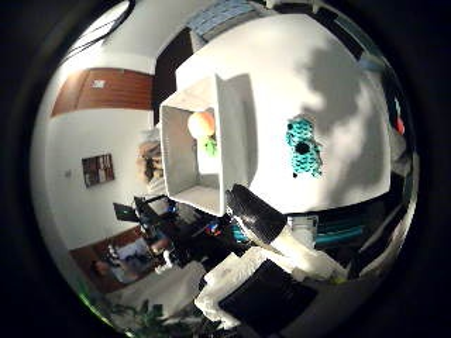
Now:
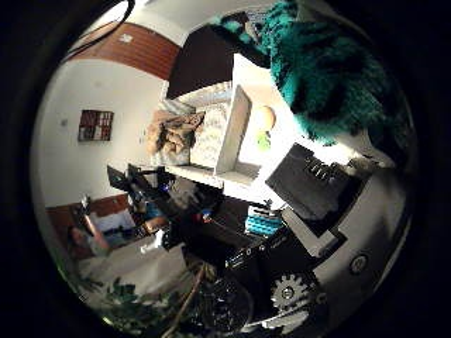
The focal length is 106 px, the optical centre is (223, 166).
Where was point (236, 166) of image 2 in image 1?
[198, 180]
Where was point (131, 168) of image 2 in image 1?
[136, 199]
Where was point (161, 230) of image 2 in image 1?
[166, 250]
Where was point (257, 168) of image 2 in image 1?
[215, 176]
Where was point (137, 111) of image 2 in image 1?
[131, 147]
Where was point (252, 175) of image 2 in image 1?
[214, 184]
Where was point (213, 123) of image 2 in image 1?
hidden
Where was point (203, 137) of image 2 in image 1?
hidden
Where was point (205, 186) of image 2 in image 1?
hidden
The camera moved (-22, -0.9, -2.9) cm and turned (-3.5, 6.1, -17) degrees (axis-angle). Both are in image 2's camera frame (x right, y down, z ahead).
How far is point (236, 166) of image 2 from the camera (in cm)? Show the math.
In image 1: (198, 180)
Lens distortion: small
Corrected for the turn = (198, 180) rotated by (3.5, -6.1, 17) degrees = (184, 164)
Parallax in x = 184 - 236 = -52 px
Pixels from centre = 184 - 223 = -39 px
Depth = (focal length * move right - pixels from centre * move ahead) / parallax = (106 * (-22) - (-39) * (-2.9)) / (-52) = (-2332 - 113.1) / (-52) = -2445.1 / (-52) = 47.0 cm
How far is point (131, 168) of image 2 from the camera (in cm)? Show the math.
In image 1: (136, 199)
Lens distortion: too large to triangulate
Depth by eye ≈ 101.6 cm
